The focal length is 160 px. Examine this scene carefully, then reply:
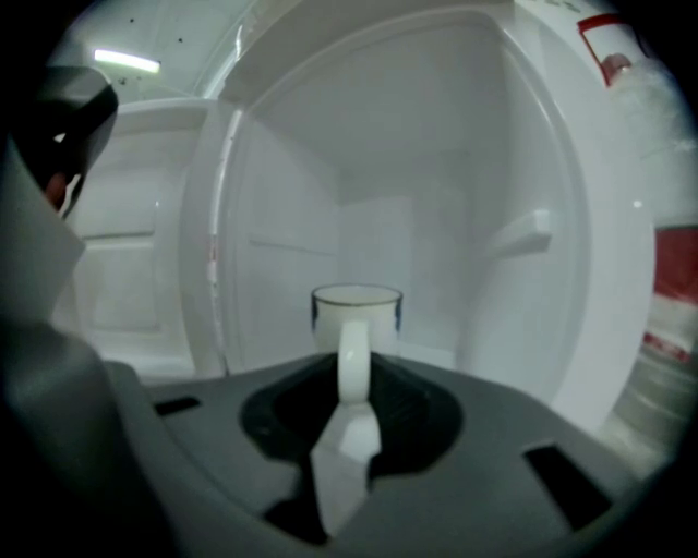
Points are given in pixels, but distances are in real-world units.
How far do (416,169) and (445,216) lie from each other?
76 millimetres

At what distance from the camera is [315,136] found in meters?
0.174

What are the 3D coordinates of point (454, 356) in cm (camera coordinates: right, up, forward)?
(13.1, -10.6, 17.8)

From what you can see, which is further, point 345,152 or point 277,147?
point 345,152

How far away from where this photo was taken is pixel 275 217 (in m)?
0.171

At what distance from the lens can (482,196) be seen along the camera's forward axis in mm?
147

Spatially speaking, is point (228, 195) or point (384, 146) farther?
point (384, 146)

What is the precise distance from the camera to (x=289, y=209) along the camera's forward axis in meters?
0.186

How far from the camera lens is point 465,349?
0.168 meters

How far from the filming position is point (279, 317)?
18.5cm

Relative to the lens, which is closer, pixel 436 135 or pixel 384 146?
pixel 436 135

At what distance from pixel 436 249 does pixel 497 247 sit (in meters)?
0.070

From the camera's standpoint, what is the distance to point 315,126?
157mm

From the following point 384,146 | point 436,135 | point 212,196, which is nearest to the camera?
point 212,196

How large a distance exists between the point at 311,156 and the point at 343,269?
175mm

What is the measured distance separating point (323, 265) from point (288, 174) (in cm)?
13.2

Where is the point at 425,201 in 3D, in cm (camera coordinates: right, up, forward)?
(9.3, 9.3, 18.7)

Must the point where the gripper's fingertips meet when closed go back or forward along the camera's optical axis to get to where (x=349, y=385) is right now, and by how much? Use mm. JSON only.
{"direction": "back", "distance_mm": 23}

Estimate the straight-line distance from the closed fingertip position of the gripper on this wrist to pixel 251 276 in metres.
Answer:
0.121

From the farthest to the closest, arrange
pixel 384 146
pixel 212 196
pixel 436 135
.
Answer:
pixel 384 146 → pixel 436 135 → pixel 212 196

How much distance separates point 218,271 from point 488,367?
1.061 feet

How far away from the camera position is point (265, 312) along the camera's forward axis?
170mm

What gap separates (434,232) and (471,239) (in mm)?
44

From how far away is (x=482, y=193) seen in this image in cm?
14.7

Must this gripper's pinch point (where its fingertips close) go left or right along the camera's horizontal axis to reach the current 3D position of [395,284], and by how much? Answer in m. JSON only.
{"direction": "right", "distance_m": 0.065}

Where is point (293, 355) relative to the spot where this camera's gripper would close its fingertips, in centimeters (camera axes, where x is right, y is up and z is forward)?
(-7.2, -5.8, 9.6)

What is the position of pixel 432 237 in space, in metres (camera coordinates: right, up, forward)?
(0.099, 0.046, 0.187)
